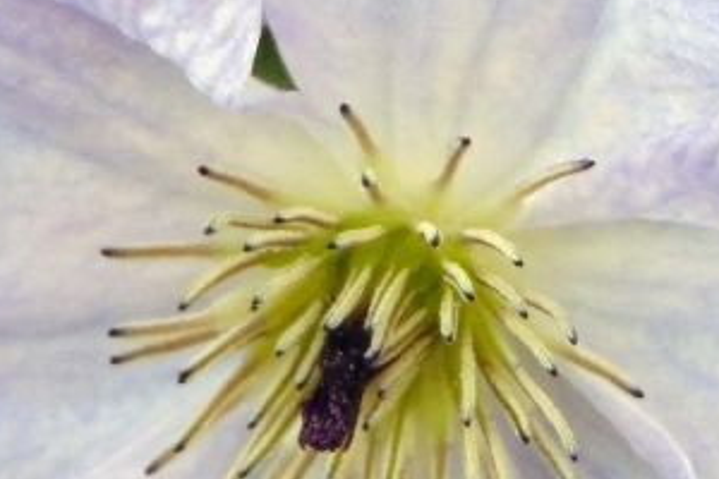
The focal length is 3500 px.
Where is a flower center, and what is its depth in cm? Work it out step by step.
Location: (372, 350)
Edges: (104, 250), (574, 437)
Apparent span = √((574 − 104)² + (437 − 250)²) = 506 px
Physical span ≈ 2.8 cm
Distance from the camera = focal length × physical span / apparent span = 3500 × 2.8 / 506 = 19.4 cm
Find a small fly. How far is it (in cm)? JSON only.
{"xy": [336, 391], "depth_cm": 18.4}
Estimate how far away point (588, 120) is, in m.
0.18
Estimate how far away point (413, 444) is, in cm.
19.6
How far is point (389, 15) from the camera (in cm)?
18.0
